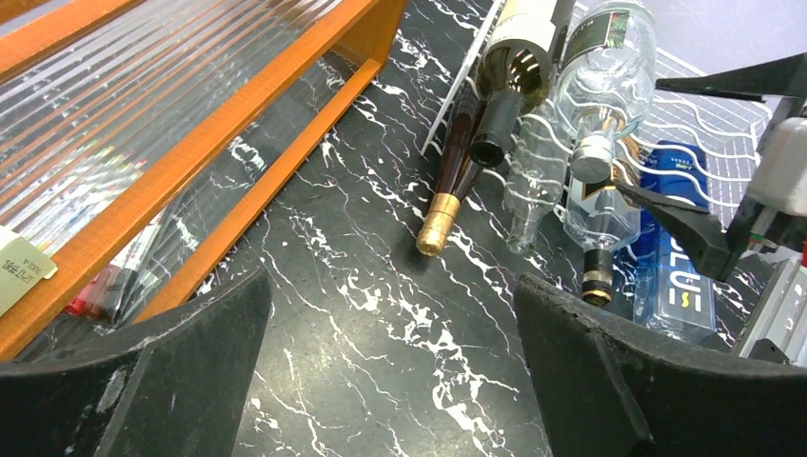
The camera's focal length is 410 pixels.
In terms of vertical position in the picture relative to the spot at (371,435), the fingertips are further up.
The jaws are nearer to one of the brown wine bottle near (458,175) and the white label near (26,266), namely the white label.
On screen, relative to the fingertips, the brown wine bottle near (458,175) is higher.
